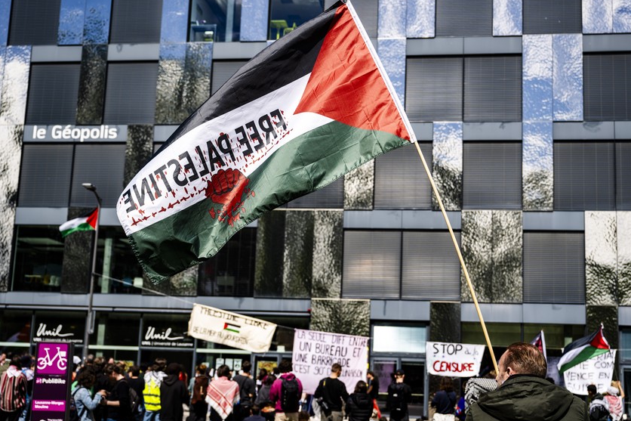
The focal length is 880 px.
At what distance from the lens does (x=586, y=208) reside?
29364 millimetres

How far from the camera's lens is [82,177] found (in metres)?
31.9

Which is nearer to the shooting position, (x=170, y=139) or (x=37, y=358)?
(x=170, y=139)

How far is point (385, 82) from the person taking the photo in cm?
838

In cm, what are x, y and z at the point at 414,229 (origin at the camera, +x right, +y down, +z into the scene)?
(339, 64, 2996)

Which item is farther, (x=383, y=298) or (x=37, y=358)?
(x=383, y=298)

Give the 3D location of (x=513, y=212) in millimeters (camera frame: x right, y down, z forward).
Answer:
(6653, 76, 29444)

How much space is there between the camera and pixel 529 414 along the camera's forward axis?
387 cm

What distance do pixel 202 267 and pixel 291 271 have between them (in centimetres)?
321

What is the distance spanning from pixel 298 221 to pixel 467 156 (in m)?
6.21

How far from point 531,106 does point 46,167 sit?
1749cm

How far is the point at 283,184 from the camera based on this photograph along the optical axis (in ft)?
26.9

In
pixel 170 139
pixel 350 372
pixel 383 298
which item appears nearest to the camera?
pixel 170 139

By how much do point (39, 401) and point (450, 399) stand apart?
7.99 m

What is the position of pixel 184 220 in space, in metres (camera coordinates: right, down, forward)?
(-1.16, 0.09, 7.80)

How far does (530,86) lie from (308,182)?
76.5ft

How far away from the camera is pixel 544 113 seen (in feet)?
98.0

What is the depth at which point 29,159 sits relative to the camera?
32.3 metres

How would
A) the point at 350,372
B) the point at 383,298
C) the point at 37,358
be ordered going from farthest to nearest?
the point at 383,298 → the point at 350,372 → the point at 37,358

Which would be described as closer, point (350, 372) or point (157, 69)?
point (350, 372)

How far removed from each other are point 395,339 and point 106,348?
10.1 metres

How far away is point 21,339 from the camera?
3117cm

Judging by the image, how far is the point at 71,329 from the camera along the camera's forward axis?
3108cm
